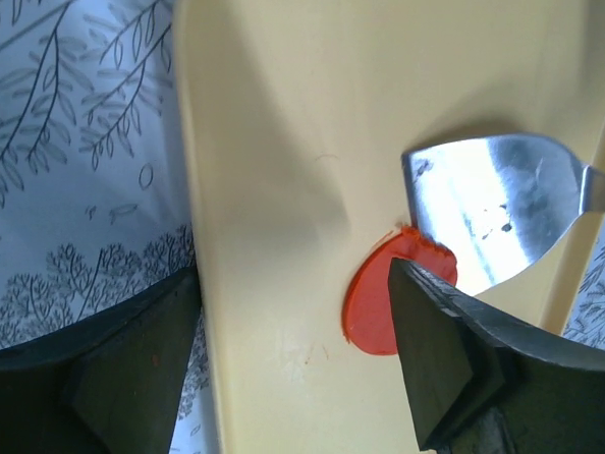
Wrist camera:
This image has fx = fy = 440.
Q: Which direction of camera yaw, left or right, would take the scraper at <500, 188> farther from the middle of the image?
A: left
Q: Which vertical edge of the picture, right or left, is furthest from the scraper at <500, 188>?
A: left
